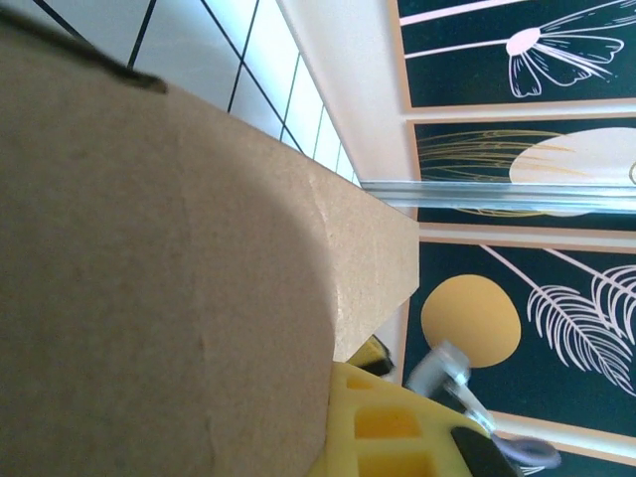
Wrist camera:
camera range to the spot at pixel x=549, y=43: 44.4 cm.
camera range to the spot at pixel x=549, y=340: 70.3 cm.
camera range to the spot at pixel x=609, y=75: 47.4 cm.
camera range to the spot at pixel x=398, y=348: 77.2 cm.
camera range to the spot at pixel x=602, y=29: 41.8 cm.
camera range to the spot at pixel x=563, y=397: 67.0 cm.
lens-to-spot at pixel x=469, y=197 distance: 80.6 cm.
